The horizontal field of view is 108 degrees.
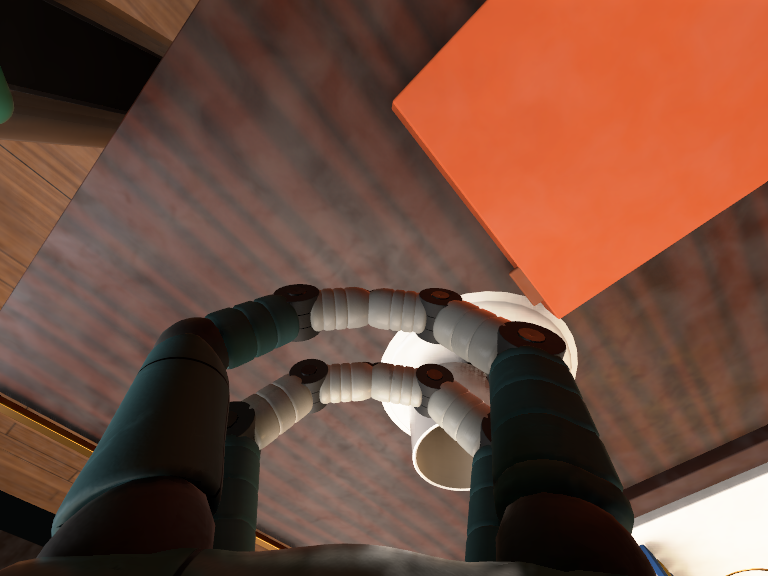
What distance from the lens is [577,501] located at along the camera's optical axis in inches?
1.53

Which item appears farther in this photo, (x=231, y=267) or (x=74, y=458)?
(x=74, y=458)

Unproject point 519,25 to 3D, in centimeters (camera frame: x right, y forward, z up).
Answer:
(9.9, 20.4, 19.2)

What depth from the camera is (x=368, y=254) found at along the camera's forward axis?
29.9 cm

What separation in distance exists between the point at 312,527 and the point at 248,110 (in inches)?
24.84

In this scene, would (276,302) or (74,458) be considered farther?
(74,458)

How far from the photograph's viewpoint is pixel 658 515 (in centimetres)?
44.4

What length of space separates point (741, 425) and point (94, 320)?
0.88 meters

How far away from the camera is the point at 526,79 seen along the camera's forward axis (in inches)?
8.51

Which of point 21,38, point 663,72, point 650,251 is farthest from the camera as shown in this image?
point 21,38

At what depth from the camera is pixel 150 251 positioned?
0.30 m

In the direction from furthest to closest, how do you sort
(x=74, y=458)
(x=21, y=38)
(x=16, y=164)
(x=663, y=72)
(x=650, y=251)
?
(x=74, y=458) > (x=16, y=164) > (x=21, y=38) > (x=650, y=251) > (x=663, y=72)

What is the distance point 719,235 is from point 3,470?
9.882 ft

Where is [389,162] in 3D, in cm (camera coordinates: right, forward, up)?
(0.5, 26.5, 11.9)

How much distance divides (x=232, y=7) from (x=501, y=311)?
368 mm

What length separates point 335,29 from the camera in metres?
0.23

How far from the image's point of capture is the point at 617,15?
0.662ft

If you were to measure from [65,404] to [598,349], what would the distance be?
27.86 inches

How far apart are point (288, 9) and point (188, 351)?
0.935 feet

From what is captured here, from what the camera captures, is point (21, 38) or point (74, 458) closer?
point (21, 38)

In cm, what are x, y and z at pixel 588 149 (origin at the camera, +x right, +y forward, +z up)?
(17.3, 23.5, 11.7)

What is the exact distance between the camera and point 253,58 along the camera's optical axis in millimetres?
233

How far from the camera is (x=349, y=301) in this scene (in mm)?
102
